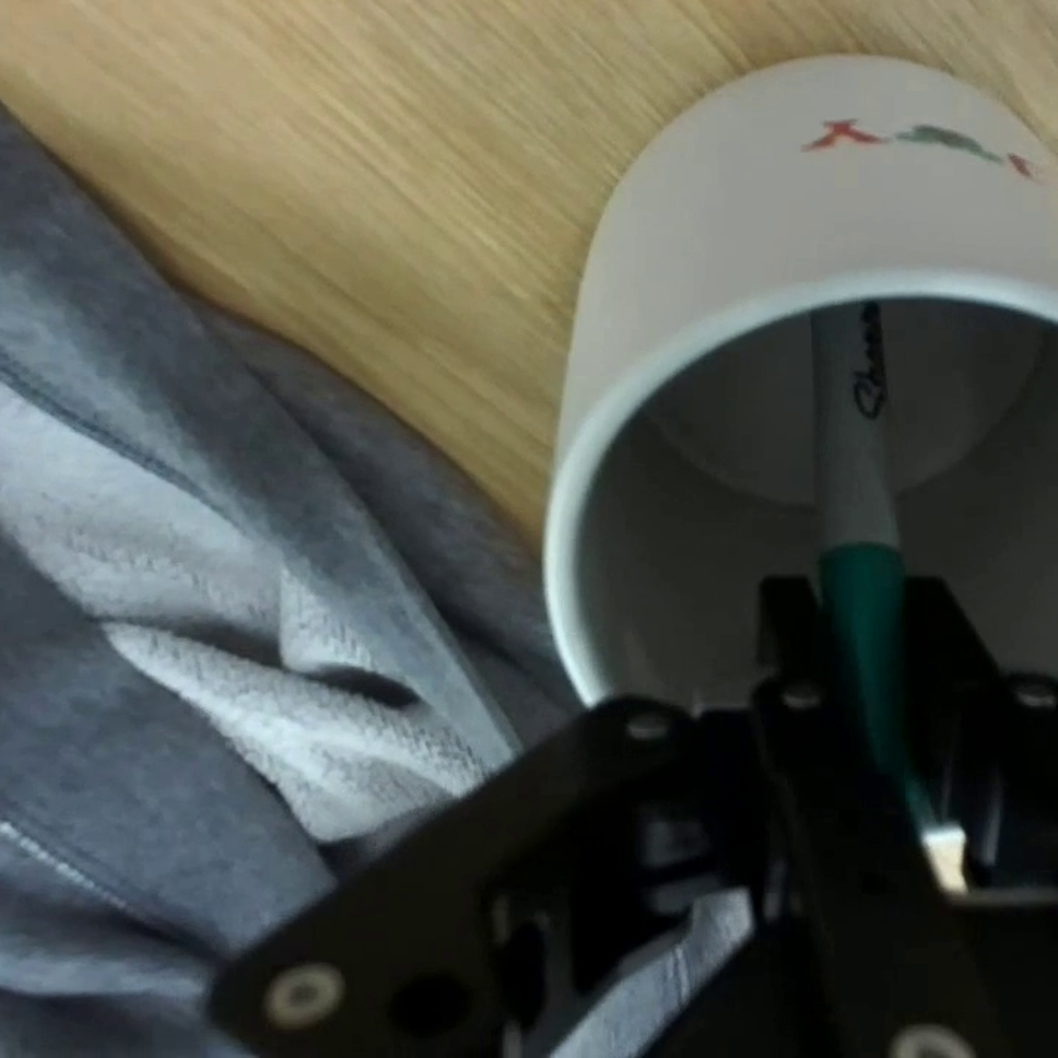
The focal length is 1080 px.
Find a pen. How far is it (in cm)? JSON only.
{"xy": [853, 443], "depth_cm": 17.2}
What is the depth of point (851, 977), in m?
0.075
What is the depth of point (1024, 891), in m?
0.100
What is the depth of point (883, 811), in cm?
9.8
